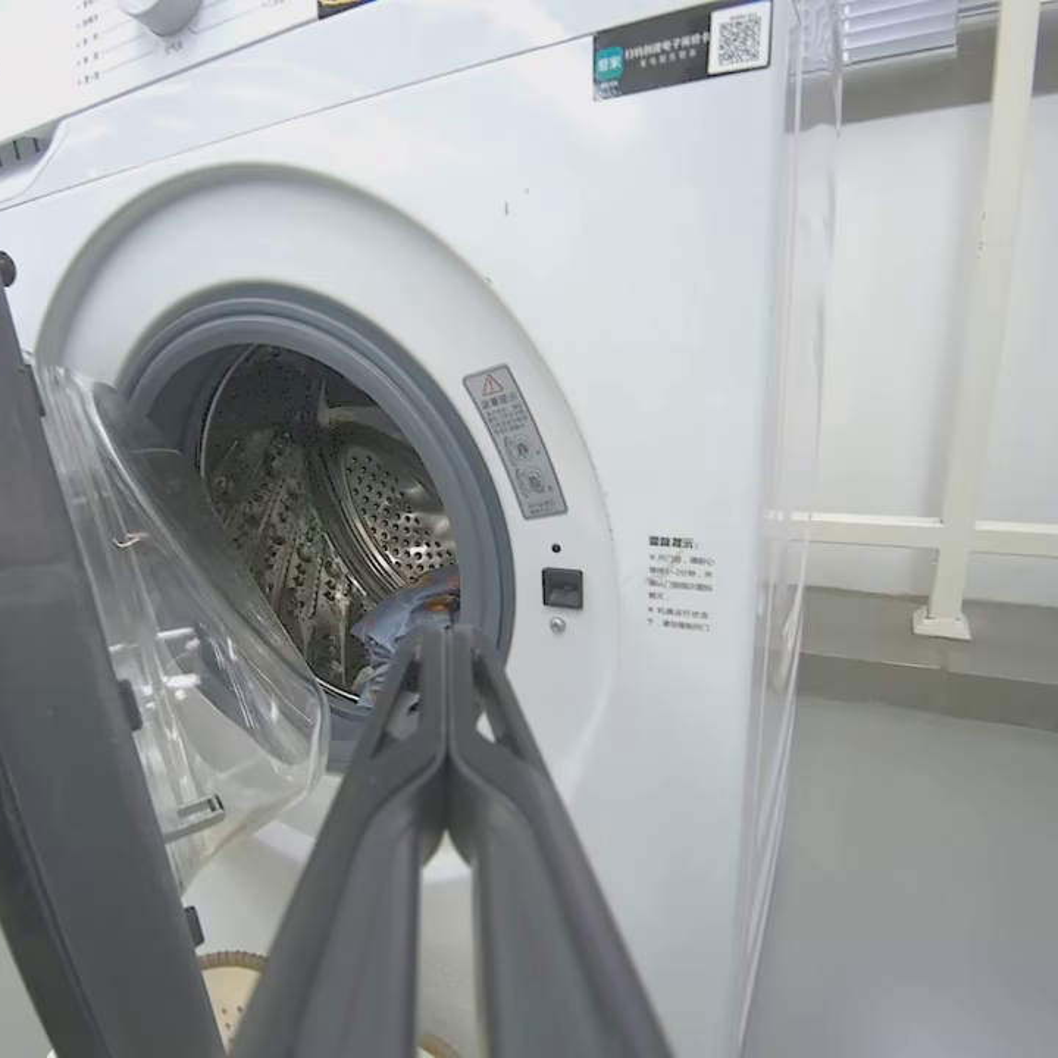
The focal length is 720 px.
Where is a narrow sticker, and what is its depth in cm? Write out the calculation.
Location: (491, 387)
Endpoints: (485, 371), (550, 514)
Apparent span = sqrt((550 - 485)**2 + (514 - 371)**2) = 157 px
Physical span ~ 7.6 cm
Distance = focal length * physical span / apparent span = 720 * 7.6 / 157 = 34.9 cm
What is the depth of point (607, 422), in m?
0.309
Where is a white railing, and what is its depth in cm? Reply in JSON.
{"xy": [1046, 541], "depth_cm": 89.8}
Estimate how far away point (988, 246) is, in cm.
87.4
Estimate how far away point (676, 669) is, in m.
0.326
